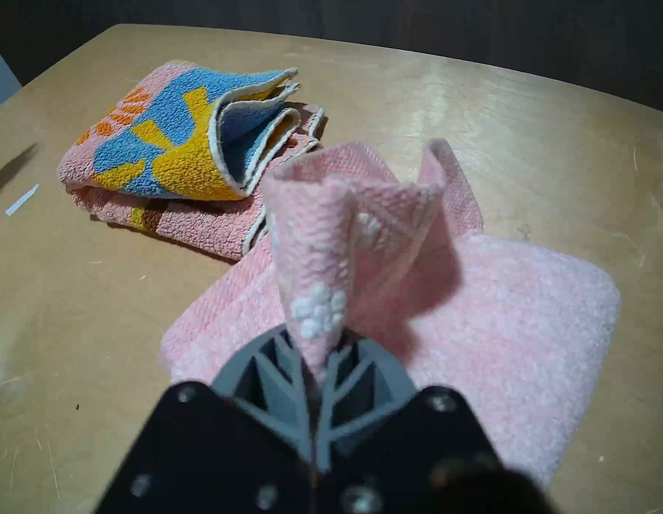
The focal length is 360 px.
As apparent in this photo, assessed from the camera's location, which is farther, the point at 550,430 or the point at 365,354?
the point at 550,430

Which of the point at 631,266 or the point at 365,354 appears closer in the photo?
the point at 365,354

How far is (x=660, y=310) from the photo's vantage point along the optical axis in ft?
0.606

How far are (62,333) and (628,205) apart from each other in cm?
40.2

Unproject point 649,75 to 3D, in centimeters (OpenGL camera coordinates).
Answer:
(66.5, 36.2, -61.6)

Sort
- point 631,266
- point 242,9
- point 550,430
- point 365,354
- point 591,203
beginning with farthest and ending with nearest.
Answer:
1. point 242,9
2. point 591,203
3. point 631,266
4. point 550,430
5. point 365,354

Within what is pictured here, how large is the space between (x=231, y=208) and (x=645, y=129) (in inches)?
13.27

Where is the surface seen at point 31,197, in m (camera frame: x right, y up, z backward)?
(-0.311, 0.057, -0.326)

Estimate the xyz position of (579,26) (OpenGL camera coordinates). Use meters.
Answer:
(0.523, 0.468, -0.637)

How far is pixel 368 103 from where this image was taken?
12.65 inches

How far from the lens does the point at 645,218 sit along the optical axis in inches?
8.51

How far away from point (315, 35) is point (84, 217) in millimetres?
982

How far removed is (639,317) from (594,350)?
0.044 m

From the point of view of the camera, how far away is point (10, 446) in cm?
19.1

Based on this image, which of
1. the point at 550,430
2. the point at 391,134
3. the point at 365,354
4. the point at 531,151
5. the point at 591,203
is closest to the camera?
the point at 365,354

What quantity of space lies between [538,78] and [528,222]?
0.174 metres

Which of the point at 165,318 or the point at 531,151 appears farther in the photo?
the point at 531,151

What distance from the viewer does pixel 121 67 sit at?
1.526 ft

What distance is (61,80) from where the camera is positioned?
0.487 metres

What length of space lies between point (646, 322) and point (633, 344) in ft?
0.058

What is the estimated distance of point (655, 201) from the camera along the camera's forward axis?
22.1 centimetres

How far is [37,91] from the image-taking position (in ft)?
1.596

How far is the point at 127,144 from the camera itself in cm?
23.9
